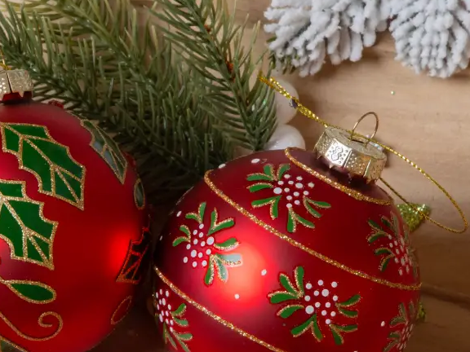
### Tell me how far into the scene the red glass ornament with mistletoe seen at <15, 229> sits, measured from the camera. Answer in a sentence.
From the viewpoint of this photo, the red glass ornament with mistletoe seen at <15, 229> is 0.348 metres away.

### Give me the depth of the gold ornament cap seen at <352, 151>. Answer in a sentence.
In this image, the depth of the gold ornament cap seen at <352, 151> is roughly 0.363 metres.

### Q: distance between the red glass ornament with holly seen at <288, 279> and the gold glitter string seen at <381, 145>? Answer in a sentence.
The red glass ornament with holly seen at <288, 279> and the gold glitter string seen at <381, 145> are 0.054 metres apart.

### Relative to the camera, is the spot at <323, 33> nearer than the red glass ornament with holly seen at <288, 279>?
Nope

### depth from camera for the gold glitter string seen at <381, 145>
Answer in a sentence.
The range from the camera to the gold glitter string seen at <381, 145> is 0.371 metres.

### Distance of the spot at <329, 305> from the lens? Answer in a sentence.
Along the camera's viewing axis, the spot at <329, 305> is 0.353 metres out.

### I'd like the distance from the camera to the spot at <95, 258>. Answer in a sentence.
Seen from the camera, the spot at <95, 258> lies at a depth of 0.356 metres.

